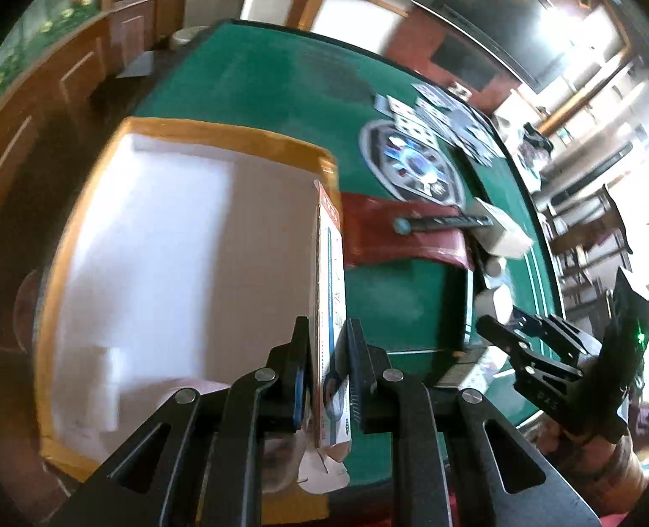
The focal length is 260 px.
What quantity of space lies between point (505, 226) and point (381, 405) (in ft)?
1.033

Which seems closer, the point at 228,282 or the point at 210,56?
the point at 228,282

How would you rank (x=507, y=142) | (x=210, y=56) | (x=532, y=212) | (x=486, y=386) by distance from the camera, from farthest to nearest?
1. (x=507, y=142)
2. (x=532, y=212)
3. (x=210, y=56)
4. (x=486, y=386)

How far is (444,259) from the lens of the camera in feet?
0.822

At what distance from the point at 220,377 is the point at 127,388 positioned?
79mm

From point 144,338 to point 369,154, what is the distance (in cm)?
32.7

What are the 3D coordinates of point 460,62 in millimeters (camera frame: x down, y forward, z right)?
(-1380, 1202, 922)

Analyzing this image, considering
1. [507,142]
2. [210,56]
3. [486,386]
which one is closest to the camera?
[486,386]

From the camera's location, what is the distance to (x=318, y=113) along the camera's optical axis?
325mm

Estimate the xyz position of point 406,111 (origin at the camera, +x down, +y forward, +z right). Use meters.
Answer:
(-0.285, 0.412, 0.152)

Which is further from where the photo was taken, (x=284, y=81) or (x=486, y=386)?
(x=284, y=81)

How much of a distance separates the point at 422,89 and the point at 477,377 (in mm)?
622

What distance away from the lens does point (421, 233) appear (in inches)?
9.81

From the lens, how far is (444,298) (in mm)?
278

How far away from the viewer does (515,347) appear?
154 millimetres

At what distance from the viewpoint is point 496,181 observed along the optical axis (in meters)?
0.455

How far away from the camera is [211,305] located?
18.9 centimetres

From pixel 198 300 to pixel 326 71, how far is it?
0.448m

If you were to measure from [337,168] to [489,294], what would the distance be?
0.213 m

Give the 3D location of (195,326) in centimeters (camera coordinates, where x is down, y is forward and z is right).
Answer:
(4.8, 17.9, -9.9)

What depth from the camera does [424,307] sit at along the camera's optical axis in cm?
26.3

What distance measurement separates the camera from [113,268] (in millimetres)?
166

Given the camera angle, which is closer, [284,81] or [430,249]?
[430,249]
